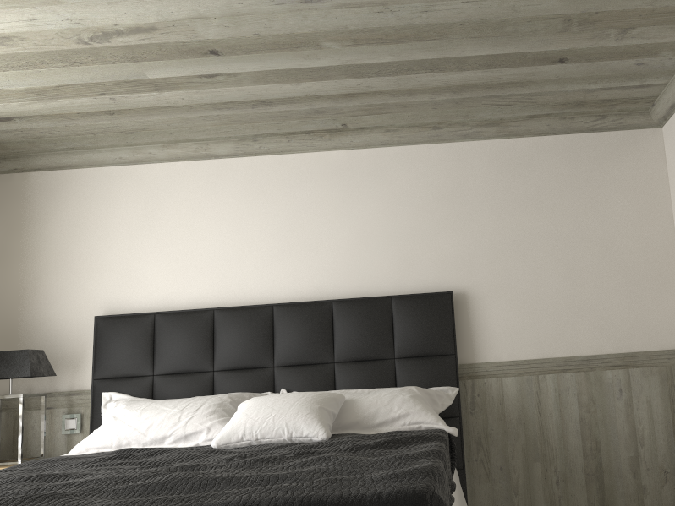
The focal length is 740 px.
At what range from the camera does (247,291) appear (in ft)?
17.1

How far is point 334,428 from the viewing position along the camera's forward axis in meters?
4.26

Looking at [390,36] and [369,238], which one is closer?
[390,36]

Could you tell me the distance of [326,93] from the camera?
176 inches

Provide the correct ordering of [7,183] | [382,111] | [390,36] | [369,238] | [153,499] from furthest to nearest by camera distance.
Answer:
[7,183], [369,238], [382,111], [390,36], [153,499]

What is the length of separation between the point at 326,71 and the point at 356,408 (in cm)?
192

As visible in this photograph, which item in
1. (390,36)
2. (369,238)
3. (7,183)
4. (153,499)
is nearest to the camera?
(153,499)

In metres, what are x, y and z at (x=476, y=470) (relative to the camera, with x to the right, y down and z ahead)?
(0.91, 1.43, 4.78)

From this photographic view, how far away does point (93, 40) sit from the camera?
12.3 feet

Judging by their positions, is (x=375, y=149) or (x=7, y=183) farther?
(x=7, y=183)

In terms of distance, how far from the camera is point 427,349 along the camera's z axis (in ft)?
15.8

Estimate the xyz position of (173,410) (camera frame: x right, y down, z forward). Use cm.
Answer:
(-95, 93, 454)

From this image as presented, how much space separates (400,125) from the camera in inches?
200

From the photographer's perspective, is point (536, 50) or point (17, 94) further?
point (17, 94)

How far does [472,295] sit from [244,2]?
2497 mm

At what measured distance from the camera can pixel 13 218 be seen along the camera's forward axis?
18.3 ft

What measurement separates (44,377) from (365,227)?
239 centimetres

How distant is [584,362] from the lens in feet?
15.6

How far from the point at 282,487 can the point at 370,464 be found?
1.70ft

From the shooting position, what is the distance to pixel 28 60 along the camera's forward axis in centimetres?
399

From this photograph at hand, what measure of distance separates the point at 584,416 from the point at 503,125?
2052 mm

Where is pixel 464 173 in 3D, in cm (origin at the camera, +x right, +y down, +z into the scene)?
(89, -56, 511)

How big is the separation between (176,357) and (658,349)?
3.20m
